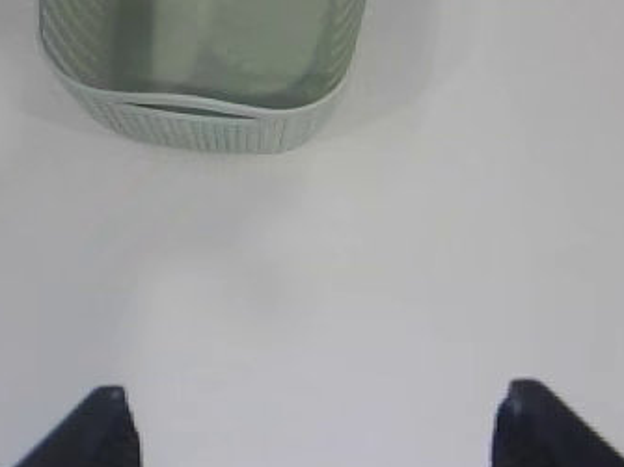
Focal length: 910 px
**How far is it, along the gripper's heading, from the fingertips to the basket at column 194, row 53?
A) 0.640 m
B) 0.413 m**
B

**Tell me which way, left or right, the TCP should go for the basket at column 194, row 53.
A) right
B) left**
B

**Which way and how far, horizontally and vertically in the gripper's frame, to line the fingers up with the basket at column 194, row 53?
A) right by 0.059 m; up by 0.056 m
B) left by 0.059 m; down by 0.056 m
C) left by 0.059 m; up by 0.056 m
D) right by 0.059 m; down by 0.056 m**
B

